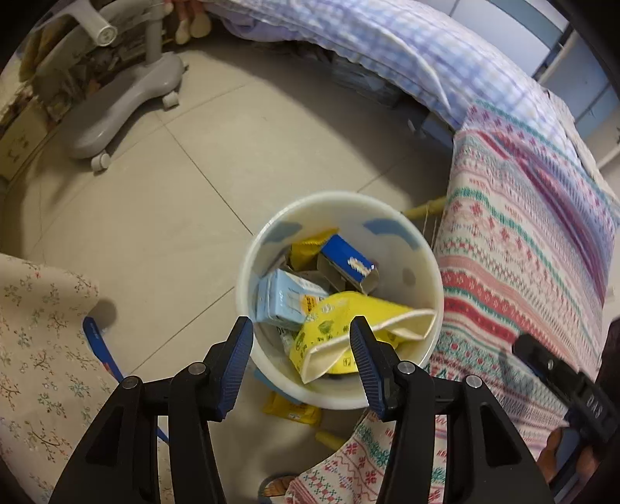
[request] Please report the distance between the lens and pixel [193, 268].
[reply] 47.7 cm
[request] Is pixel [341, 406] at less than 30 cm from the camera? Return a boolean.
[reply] true
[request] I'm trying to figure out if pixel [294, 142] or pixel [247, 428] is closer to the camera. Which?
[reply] pixel [247, 428]
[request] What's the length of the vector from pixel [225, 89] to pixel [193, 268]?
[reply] 65.7 cm
